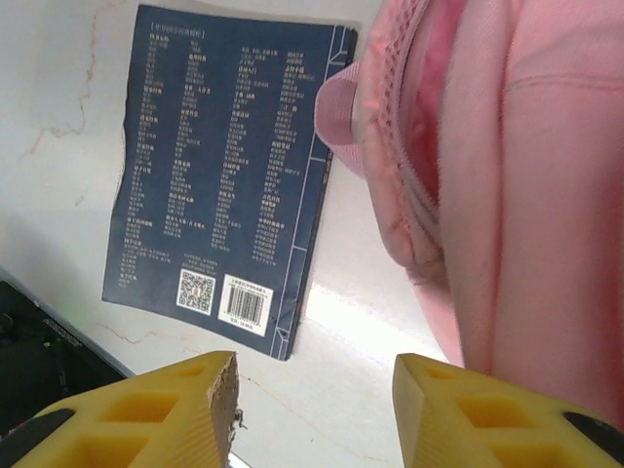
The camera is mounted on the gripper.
- From the camera's view, which side of the gripper, left or right, is opposite the side the QR code is on?
= right
- In a vertically flipped version of this photo, is the QR code on the left or right?
= left
- Should a stitched panorama frame go on the left or right edge to reveal more space on the dark blue book's side of the gripper?
= left
